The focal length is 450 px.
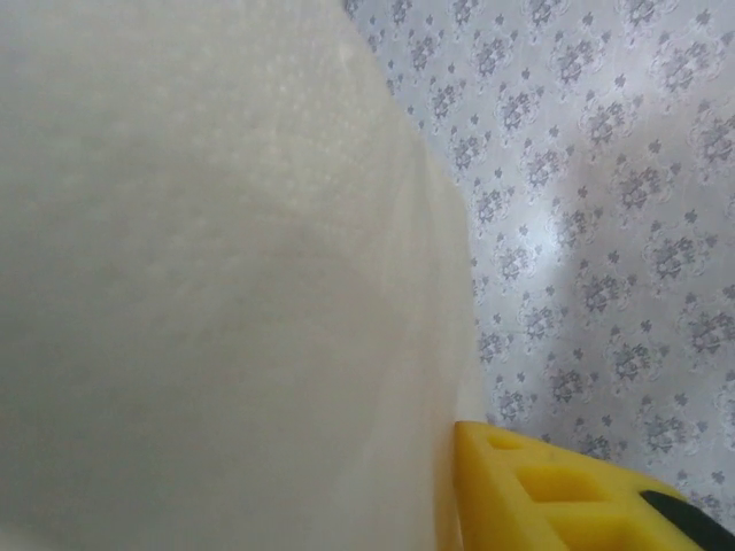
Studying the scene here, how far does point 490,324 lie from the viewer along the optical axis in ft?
2.122

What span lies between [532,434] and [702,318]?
10.23 inches

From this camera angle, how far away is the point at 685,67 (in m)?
0.472

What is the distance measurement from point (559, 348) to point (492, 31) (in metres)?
0.436

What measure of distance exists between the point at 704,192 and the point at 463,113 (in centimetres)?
31.6

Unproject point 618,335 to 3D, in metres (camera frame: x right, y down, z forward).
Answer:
(0.300, 0.072, 0.536)

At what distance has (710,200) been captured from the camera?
46.6 centimetres

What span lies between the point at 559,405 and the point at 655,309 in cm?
17.3

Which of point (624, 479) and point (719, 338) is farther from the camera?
point (719, 338)

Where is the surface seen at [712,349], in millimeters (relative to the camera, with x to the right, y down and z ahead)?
(368, 79, 475)

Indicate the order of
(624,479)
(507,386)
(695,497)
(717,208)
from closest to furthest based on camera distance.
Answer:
(624,479)
(717,208)
(695,497)
(507,386)

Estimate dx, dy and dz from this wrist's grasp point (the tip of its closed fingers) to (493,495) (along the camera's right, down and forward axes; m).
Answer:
(0.017, -0.004, -0.030)

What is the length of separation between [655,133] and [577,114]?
91 millimetres

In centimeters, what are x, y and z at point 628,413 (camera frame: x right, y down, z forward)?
(31.3, 16.6, 53.5)

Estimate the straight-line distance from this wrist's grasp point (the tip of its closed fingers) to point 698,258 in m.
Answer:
0.525

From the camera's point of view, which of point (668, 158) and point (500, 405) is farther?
point (500, 405)

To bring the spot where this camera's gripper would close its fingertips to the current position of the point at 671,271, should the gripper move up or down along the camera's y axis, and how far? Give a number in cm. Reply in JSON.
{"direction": "up", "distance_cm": 4.1}

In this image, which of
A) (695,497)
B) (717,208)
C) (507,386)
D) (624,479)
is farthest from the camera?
(507,386)

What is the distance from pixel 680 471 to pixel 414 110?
59.2 cm

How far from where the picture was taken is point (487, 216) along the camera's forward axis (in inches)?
24.99

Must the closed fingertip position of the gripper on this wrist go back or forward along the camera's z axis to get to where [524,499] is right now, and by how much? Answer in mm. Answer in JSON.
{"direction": "back", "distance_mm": 32}

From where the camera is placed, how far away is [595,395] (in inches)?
22.01

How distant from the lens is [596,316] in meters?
0.551

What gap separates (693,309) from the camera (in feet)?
1.588

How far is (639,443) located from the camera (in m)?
0.530

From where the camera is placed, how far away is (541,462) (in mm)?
72

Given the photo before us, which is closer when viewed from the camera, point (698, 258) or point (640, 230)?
point (698, 258)
